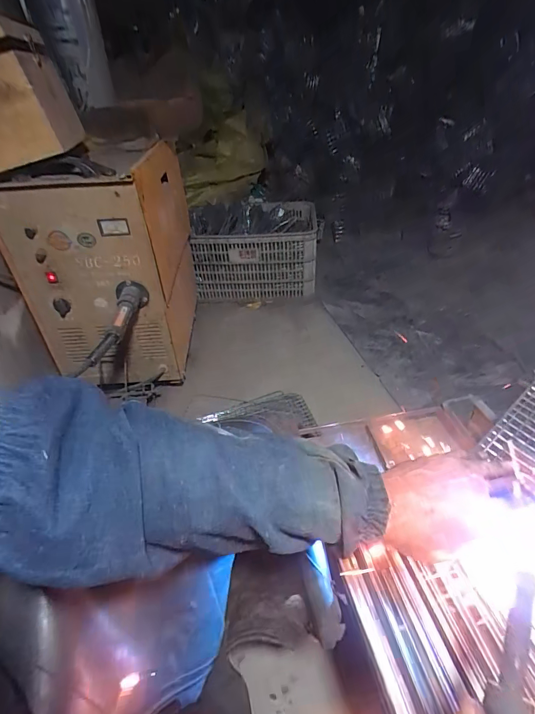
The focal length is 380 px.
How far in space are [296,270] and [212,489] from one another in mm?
1481

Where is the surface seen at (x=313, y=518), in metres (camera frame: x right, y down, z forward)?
(0.036, 0.126, 0.298)

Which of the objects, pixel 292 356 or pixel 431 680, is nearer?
pixel 431 680

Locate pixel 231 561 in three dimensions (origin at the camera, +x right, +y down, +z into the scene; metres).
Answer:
(-0.040, 0.227, 0.422)

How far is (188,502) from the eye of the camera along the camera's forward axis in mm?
281

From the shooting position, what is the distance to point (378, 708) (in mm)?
629

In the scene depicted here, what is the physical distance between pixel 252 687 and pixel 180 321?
0.96 meters

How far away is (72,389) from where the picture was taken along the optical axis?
0.28 meters

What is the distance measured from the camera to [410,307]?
1666 millimetres

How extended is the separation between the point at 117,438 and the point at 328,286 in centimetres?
173.1

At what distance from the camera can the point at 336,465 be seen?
31.1 cm

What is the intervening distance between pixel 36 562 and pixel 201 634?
268 mm

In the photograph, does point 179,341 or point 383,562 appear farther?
point 179,341

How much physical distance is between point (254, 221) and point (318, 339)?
2.574ft

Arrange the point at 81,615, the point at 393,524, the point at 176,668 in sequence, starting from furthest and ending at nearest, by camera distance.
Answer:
the point at 176,668
the point at 81,615
the point at 393,524

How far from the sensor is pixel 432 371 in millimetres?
1324

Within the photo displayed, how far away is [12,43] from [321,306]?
3.970 ft

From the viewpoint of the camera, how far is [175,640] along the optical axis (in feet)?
1.32

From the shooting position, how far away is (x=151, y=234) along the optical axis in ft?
3.18

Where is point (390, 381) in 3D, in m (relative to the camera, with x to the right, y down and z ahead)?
(0.434, 0.088, 1.346)

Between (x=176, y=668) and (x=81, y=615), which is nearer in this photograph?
(x=81, y=615)

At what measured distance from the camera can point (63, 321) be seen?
42.75 inches

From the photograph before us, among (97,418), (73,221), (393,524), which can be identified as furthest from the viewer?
(73,221)
